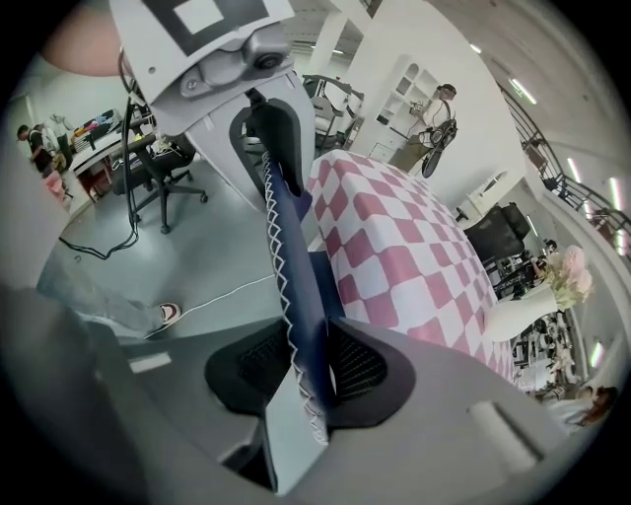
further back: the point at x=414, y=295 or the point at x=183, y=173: point at x=183, y=173
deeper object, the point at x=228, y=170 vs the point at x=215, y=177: point at x=215, y=177
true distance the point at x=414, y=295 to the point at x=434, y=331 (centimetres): 7
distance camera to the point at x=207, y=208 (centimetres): 100
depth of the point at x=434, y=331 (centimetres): 18
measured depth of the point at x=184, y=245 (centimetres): 81
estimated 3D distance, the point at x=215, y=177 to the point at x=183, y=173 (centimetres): 30
